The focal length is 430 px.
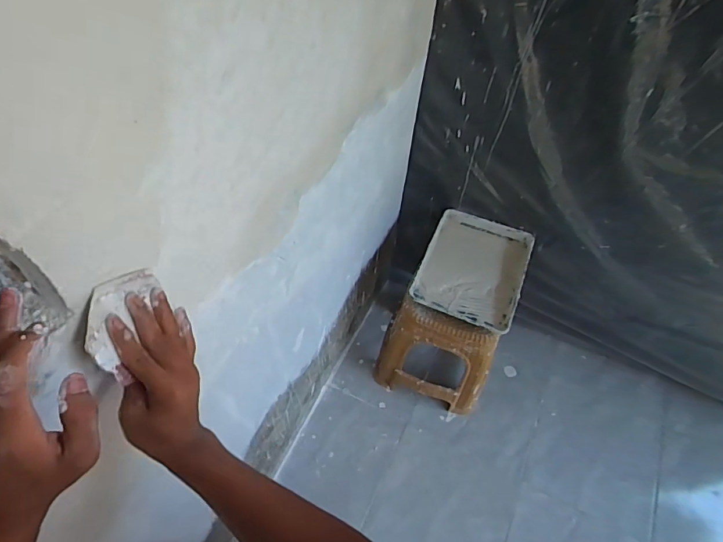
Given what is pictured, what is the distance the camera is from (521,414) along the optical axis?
1.445m

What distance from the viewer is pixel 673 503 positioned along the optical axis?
51.35 inches

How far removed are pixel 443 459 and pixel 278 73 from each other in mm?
1246

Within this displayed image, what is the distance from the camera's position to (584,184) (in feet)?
3.558

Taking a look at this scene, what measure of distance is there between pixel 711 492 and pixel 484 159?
1138 mm

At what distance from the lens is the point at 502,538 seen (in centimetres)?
123.5

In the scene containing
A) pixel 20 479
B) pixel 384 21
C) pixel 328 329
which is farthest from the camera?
pixel 328 329

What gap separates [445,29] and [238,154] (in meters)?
0.656

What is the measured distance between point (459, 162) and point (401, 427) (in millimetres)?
846

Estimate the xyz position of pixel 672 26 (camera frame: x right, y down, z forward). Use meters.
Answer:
(0.542, -0.427, 0.760)

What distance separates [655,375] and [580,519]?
481mm

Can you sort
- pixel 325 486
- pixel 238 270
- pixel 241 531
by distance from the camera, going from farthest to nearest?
pixel 325 486 > pixel 238 270 > pixel 241 531

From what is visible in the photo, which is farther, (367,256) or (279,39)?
(367,256)

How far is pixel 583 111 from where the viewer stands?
3.053 feet

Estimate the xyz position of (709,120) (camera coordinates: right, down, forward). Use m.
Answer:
(0.670, -0.289, 0.838)

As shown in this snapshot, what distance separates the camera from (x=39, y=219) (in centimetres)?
30.8

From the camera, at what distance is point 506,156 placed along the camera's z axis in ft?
3.585

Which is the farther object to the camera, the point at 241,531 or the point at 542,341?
the point at 542,341

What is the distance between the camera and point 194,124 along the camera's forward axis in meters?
0.410

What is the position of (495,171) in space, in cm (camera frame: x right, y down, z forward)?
(35.2, -26.2, 114.6)

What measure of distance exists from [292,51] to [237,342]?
435 millimetres

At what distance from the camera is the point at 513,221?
126.2cm

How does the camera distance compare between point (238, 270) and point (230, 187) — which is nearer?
point (230, 187)
